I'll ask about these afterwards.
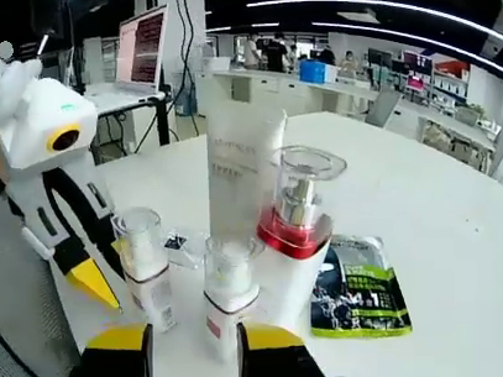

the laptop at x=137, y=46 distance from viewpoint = 594 millimeters
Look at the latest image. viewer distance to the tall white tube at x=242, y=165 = 153 millimeters
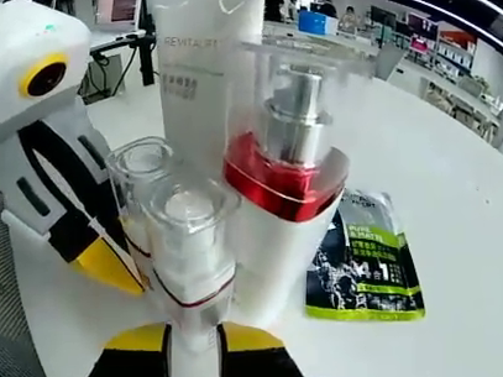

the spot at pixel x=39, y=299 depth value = 138 millimeters
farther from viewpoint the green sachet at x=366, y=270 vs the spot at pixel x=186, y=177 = The green sachet at x=366, y=270
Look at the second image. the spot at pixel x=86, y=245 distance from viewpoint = 117 millimeters
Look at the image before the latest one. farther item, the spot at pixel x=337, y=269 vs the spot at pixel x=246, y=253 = The spot at pixel x=337, y=269
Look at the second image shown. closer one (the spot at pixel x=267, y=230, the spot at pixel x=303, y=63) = The spot at pixel x=303, y=63
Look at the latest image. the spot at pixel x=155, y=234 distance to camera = 79 millimeters
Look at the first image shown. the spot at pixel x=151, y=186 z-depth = 430 millimeters
